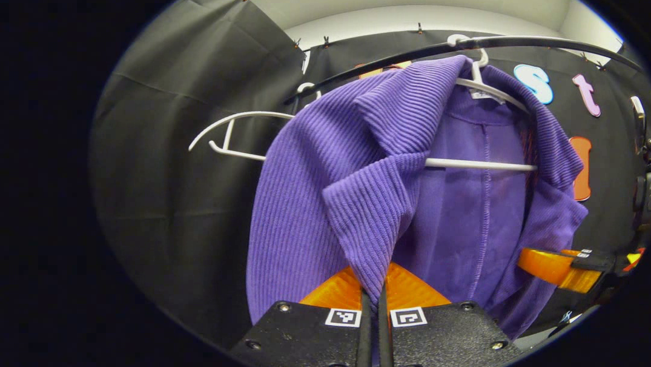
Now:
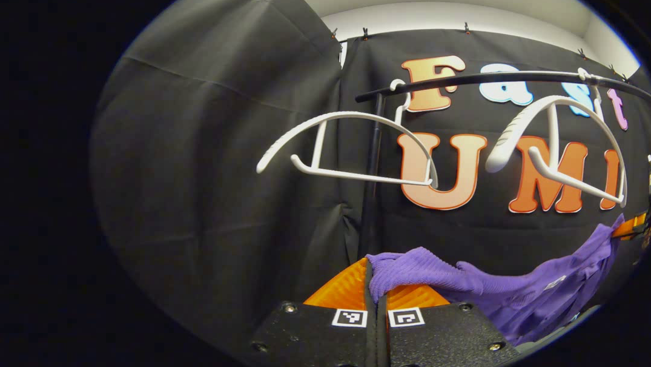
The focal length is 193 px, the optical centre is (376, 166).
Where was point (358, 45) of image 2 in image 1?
[318, 53]
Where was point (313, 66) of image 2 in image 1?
[273, 75]
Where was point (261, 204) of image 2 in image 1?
[222, 194]
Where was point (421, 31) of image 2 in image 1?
[376, 35]
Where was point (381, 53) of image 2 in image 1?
[338, 59]
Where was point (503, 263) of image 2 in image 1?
hidden
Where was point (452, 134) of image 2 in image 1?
hidden
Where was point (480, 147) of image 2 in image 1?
hidden
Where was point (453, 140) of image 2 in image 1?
hidden
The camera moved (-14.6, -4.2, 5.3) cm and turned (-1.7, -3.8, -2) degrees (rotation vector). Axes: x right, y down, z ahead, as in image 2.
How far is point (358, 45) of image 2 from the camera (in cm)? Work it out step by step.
In image 1: (318, 53)
Lens distortion: too large to triangulate
Estimated depth ≈ 85.3 cm
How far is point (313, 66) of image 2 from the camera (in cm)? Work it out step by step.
In image 1: (273, 75)
Lens distortion: too large to triangulate
Estimated depth ≈ 64.4 cm
